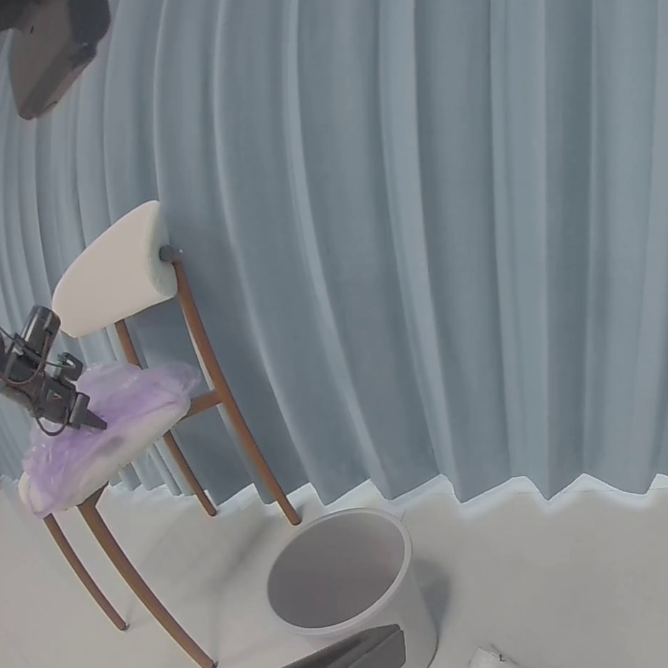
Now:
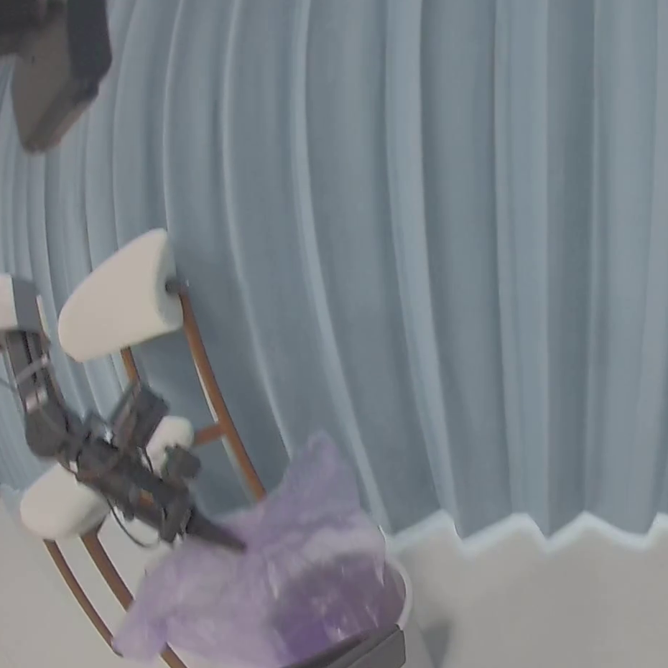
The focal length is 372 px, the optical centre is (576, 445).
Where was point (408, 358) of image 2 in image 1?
[404, 319]
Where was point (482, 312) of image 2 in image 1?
[479, 269]
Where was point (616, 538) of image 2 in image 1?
[615, 498]
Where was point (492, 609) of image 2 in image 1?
[491, 570]
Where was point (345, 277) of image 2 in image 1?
[340, 237]
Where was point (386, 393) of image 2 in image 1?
[383, 355]
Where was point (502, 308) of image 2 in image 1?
[499, 266]
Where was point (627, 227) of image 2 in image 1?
[626, 183]
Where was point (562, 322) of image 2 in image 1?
[560, 279]
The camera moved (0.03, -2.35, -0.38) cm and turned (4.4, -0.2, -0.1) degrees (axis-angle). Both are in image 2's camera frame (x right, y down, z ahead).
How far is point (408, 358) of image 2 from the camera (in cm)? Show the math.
Match in image 1: (404, 319)
Lens distortion: too large to triangulate
Depth ≈ 71.7 cm
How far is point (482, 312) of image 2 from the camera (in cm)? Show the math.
Match in image 1: (479, 269)
Lens distortion: too large to triangulate
Depth ≈ 64.9 cm
